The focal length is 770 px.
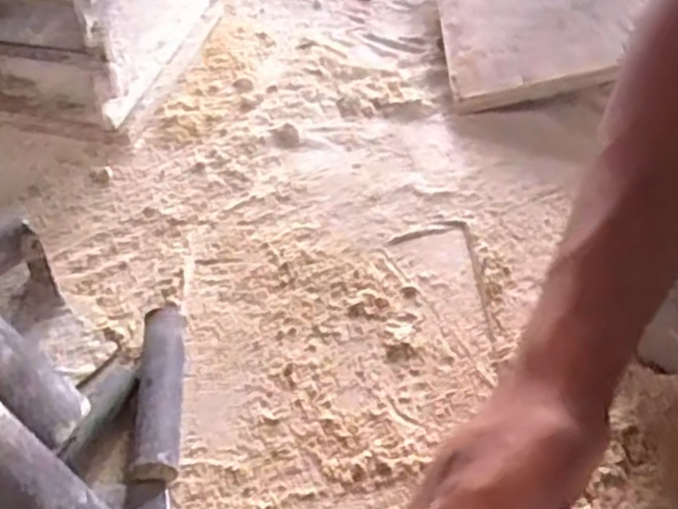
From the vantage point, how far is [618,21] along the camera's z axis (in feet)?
2.193

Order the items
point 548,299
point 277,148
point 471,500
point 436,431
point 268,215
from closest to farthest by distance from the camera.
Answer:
point 471,500
point 548,299
point 436,431
point 268,215
point 277,148

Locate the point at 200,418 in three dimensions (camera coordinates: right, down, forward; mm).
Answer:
(-80, 94, 444)

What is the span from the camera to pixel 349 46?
75.4 cm

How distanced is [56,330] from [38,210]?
12.7cm

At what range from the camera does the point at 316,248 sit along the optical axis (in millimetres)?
550

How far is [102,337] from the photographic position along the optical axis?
469 mm

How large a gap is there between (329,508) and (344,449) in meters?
0.036

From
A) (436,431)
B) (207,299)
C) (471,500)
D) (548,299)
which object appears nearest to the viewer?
(471,500)

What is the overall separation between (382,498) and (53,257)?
0.278 m

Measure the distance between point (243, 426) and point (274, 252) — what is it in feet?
0.470

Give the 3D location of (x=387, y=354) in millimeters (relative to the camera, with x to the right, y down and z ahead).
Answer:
(30, 62, 483)

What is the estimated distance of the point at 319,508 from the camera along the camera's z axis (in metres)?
0.407

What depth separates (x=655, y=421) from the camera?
1.491 feet

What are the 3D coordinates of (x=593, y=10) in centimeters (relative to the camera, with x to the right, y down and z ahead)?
(22.6, -21.7, 69.1)

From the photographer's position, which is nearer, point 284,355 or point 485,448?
point 485,448

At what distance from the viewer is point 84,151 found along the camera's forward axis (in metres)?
0.608

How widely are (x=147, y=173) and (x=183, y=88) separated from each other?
120mm

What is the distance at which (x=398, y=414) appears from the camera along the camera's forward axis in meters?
0.452

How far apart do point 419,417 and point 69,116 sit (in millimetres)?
372

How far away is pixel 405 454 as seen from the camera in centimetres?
43.0

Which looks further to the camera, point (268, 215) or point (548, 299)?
point (268, 215)

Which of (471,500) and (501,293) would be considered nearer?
(471,500)
